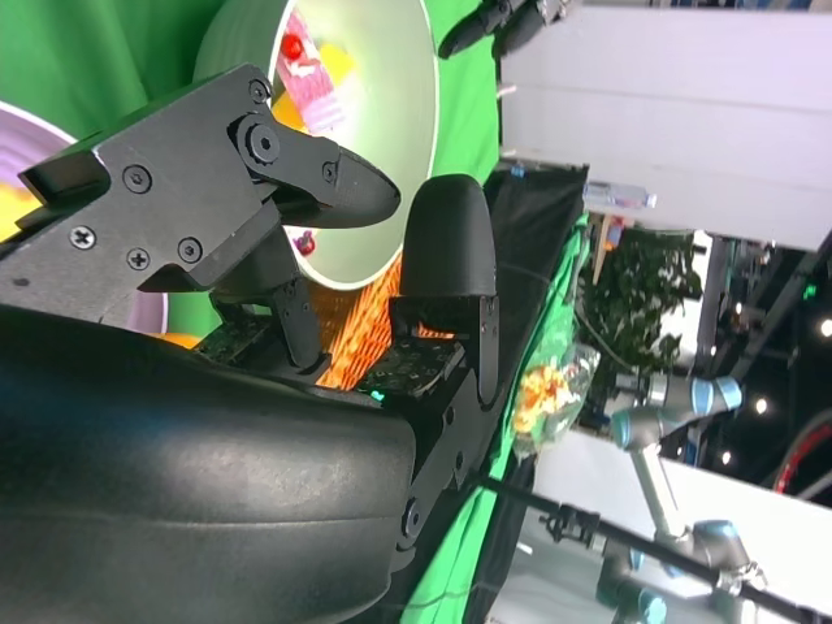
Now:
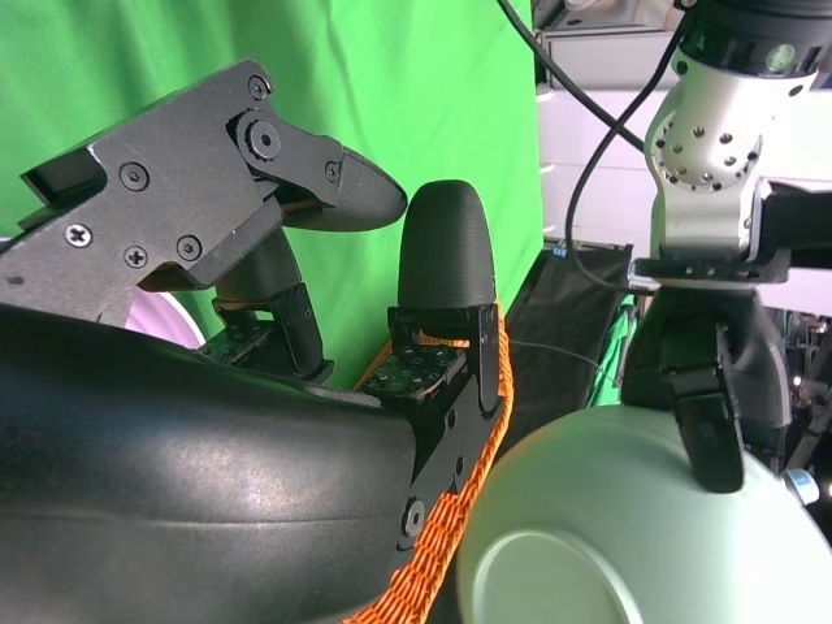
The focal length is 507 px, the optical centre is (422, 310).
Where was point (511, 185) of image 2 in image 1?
[465, 93]
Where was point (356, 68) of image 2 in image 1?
out of view
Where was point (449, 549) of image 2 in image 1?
hidden
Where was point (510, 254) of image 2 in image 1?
[463, 165]
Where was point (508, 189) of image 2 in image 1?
[462, 97]
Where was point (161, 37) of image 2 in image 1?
out of view
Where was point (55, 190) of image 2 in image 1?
on the gripper
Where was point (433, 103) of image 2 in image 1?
out of view
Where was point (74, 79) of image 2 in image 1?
out of view
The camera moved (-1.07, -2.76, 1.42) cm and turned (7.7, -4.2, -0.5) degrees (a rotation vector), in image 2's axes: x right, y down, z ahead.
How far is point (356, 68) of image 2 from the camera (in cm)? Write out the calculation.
In image 1: out of view, so can't triangulate
Depth by eye ~ 36.5 cm
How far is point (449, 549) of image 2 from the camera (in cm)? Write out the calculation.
In image 1: hidden, so can't triangulate
Depth by eye ~ 45.6 cm
